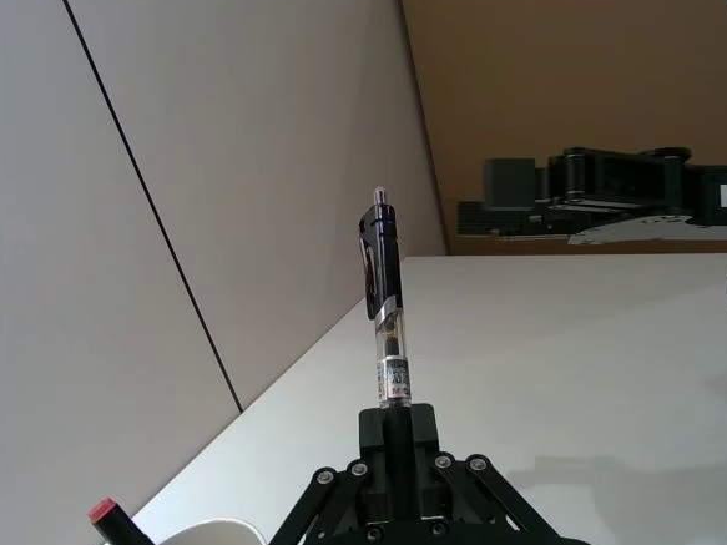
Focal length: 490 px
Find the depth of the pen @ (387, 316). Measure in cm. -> Approximately 17.4 centimetres.
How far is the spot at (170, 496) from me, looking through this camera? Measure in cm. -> Approximately 49.3 centimetres.
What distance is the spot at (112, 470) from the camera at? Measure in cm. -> Approximately 47.2 centimetres.
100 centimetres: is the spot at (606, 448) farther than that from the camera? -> No.
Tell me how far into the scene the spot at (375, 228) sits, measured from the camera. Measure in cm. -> Approximately 18.6 centimetres.
